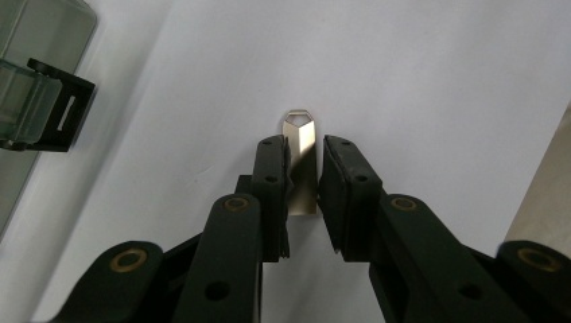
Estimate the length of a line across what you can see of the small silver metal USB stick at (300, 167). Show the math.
Actual span ≈ 3.8 cm
Edges: (298, 110), (303, 214)
Apparent span = √((303 - 298)² + (214 - 110)²) = 104 px
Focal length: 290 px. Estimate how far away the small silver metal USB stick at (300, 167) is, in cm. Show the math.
Depth = focal length × actual span / apparent span = 290 × 3.8 / 104 = 10.6 cm
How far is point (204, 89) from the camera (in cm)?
11.0
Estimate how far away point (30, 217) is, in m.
0.108
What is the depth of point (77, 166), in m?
0.108
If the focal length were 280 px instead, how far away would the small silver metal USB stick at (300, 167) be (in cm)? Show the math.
Depth = focal length × actual span / apparent span = 280 × 3.8 / 104 = 10.2 cm
